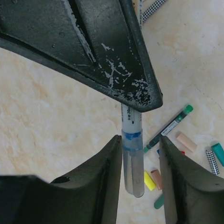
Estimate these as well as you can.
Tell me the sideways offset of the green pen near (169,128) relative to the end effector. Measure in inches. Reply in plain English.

Best guess: 1.6 inches to the right.

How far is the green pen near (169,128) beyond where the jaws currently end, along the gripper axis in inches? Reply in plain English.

Around 3.8 inches forward.

